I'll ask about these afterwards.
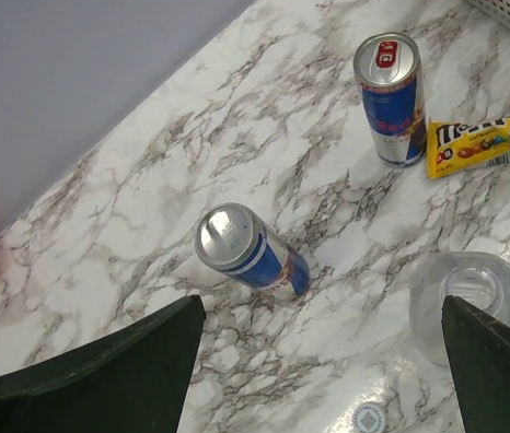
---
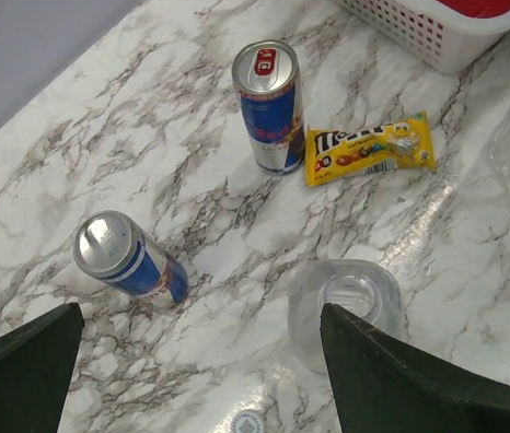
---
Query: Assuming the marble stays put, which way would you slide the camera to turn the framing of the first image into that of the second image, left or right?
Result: Right.
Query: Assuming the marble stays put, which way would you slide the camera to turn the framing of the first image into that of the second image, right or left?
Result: Right.
